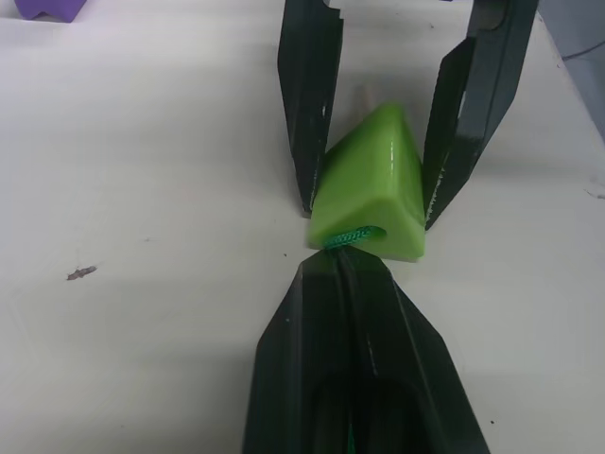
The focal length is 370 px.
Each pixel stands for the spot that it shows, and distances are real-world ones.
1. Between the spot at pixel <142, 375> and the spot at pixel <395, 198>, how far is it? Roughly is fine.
about 7 centimeters
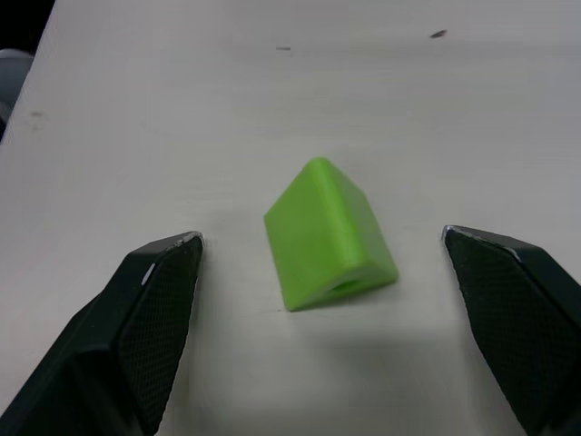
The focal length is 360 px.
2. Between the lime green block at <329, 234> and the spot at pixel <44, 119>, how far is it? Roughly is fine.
about 11 centimeters
